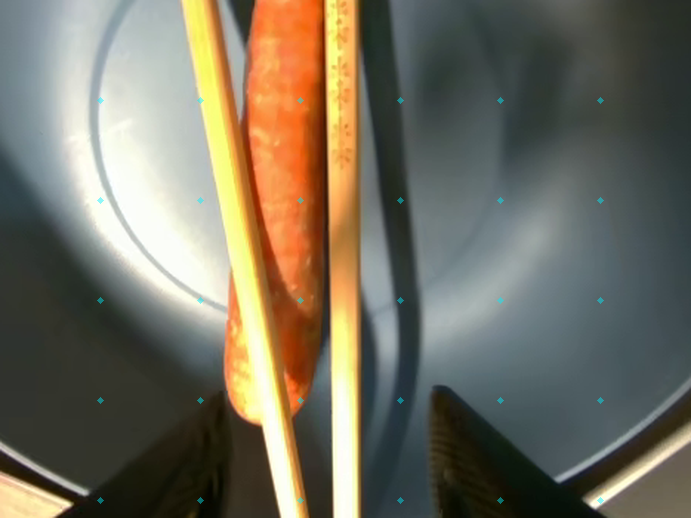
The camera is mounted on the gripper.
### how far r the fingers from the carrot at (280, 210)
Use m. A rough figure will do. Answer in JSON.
{"value_m": 0.05}

